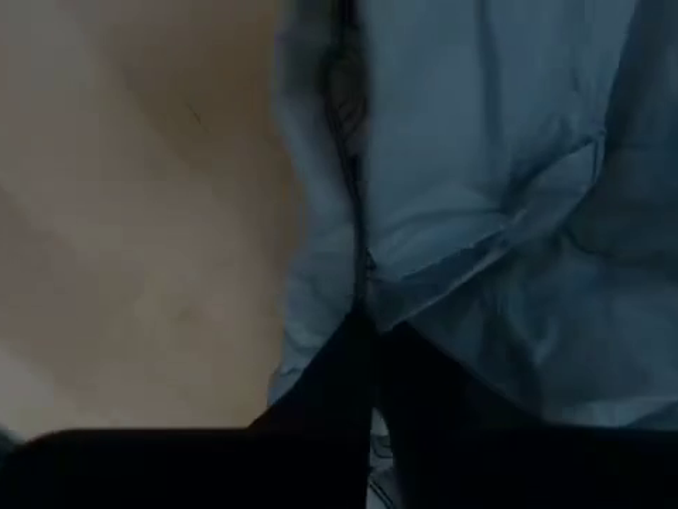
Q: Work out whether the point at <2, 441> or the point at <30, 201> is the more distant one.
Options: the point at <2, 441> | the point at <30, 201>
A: the point at <2, 441>
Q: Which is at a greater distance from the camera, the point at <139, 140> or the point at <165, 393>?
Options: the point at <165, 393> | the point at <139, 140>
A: the point at <165, 393>
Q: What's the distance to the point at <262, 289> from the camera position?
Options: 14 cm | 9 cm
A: 14 cm
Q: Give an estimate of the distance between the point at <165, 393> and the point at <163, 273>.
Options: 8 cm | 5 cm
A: 5 cm
